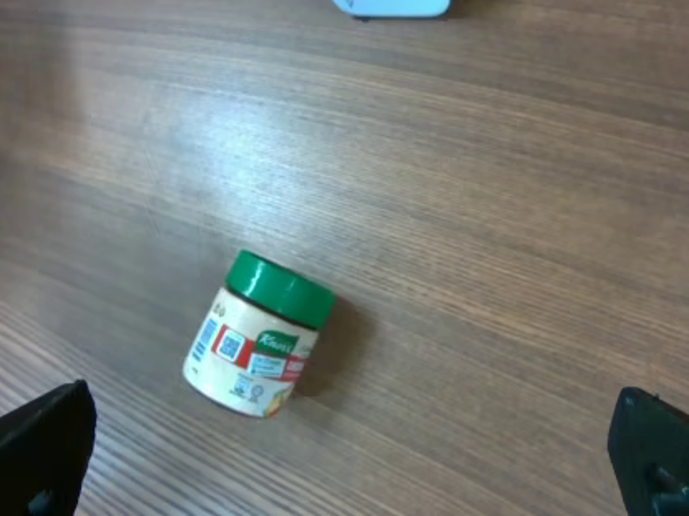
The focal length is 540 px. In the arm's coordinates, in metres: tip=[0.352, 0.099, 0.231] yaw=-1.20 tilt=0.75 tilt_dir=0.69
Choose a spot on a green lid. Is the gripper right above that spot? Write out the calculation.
Green lid: pixel (263, 282)
Where the gripper would land: (467, 383)
Offset right in the image: about -0.104 m
Offset up in the image: about 0.055 m
Image right, in the arm's axes = (cos(yaw), sin(yaw)) = (cos(-1.20), sin(-1.20)) = (0.362, -0.932)
Image up, in the arm's axes = (-sin(yaw), cos(yaw)) = (0.932, 0.362)
Move = offset right * image right + offset up * image up = -0.104 * (0.362, -0.932) + 0.055 * (0.932, 0.362) = (0.014, 0.117) m
Target = tip + move = (0.352, 0.099) + (0.014, 0.117) = (0.366, 0.216) m
Length of the move = sqrt(0.014^2 + 0.117^2) = 0.118 m
Lined up (within 0.02 m)? 0.118 >= 0.02, so no
